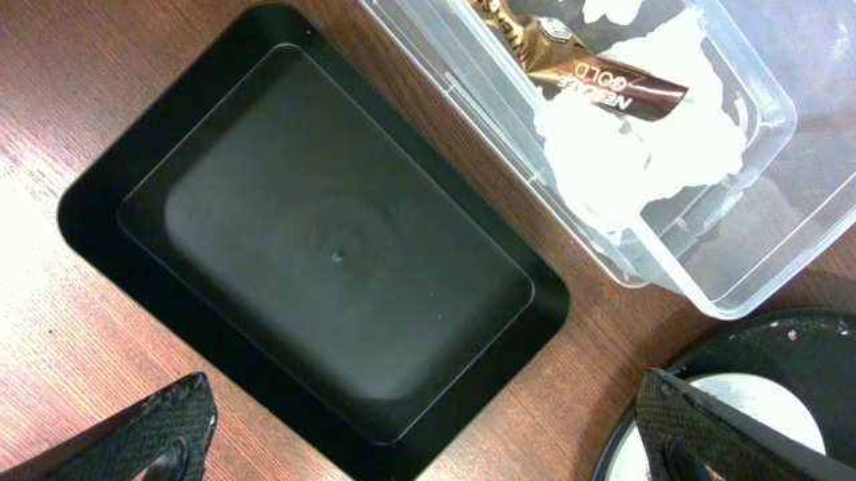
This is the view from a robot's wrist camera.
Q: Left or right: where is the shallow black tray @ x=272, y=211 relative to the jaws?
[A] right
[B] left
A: B
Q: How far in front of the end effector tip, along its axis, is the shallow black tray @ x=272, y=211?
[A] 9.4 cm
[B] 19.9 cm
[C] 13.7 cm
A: B
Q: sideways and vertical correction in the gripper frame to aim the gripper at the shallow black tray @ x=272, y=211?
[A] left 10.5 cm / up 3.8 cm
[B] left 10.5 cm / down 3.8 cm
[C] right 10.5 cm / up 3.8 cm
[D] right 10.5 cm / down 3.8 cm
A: B
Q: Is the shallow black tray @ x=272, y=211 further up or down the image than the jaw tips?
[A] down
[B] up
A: B
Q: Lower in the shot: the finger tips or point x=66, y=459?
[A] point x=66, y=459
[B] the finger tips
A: A
